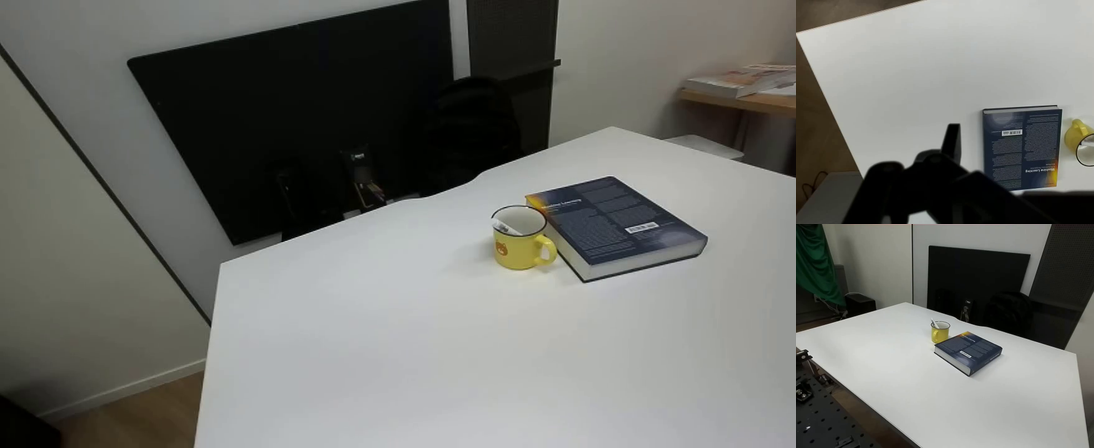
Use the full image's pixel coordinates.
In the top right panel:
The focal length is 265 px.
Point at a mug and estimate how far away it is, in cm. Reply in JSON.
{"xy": [1072, 139], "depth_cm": 70.3}
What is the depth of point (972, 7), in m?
0.630
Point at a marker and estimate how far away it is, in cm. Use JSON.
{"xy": [1091, 144], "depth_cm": 70.9}
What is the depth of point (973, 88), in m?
0.691
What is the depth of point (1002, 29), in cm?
65.5
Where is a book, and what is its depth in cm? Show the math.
Pixel: (1022, 152)
Opposite edges: (983, 149), (1059, 147)
Size in pixels = sqrt((1059 - 983)^2 + (149 - 147)^2) = 76 px
Real size ≈ 21.1 cm
Distance from the camera = focal length * real size / size in pixels = 265 * 21.1 / 76 = 73.6 cm
